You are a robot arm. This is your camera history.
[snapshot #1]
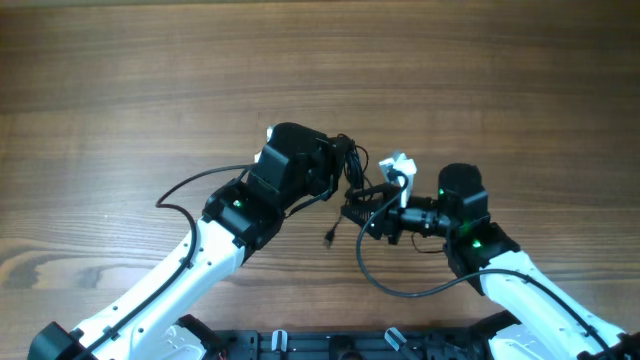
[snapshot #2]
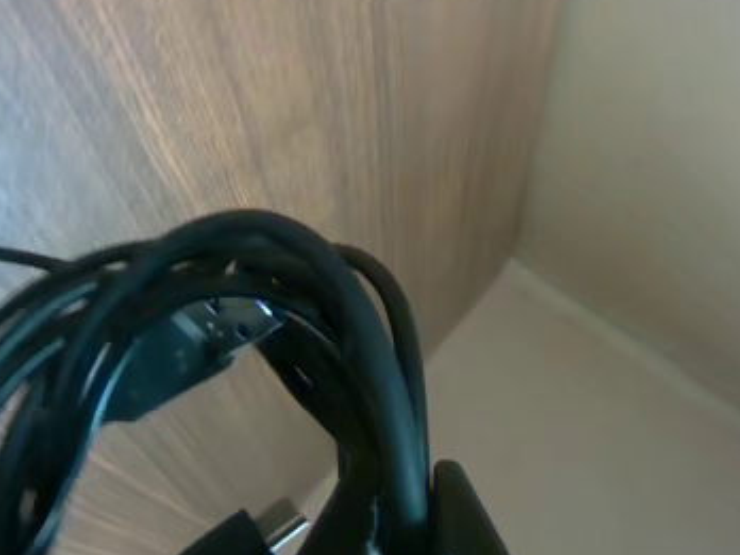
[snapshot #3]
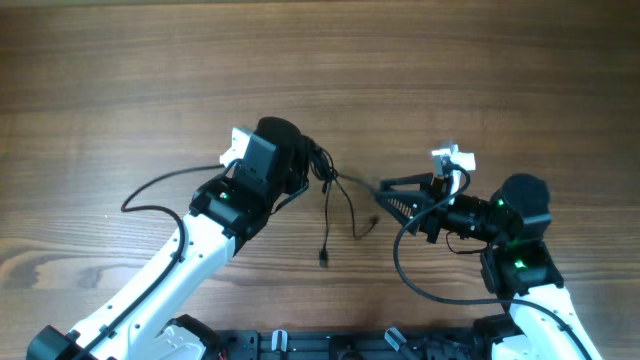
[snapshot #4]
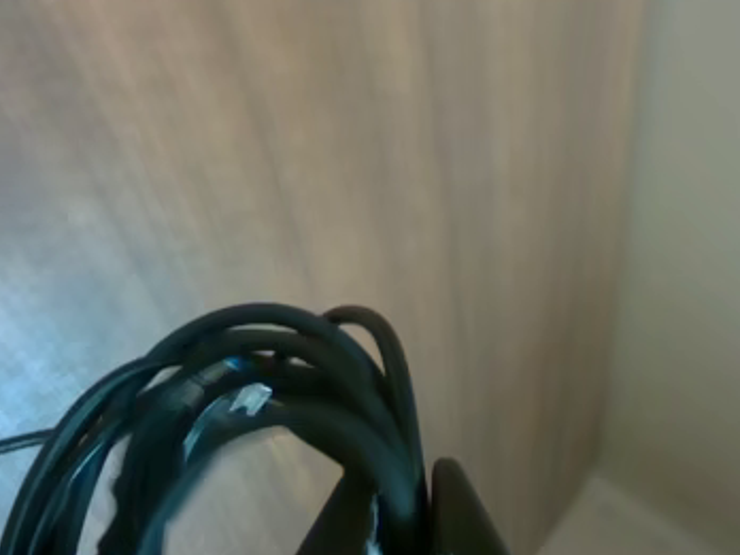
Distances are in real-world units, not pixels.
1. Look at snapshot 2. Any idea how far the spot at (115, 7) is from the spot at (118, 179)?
It's about 79 mm.
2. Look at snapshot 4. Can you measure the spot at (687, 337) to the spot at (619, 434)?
Around 223 mm.
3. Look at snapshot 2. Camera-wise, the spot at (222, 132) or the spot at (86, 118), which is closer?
Going with the spot at (86, 118).
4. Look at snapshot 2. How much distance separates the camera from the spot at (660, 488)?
Looks like 830 mm.
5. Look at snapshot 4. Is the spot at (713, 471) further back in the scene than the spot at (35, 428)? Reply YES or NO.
YES.
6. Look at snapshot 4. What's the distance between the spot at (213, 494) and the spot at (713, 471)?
Estimated: 627 mm.
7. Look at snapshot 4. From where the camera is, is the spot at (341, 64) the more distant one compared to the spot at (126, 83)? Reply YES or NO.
YES.
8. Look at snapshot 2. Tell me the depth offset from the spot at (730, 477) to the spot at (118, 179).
About -521 mm.
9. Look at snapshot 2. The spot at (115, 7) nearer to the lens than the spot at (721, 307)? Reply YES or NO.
YES.
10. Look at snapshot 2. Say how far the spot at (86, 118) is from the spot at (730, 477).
It comes to 844 mm.
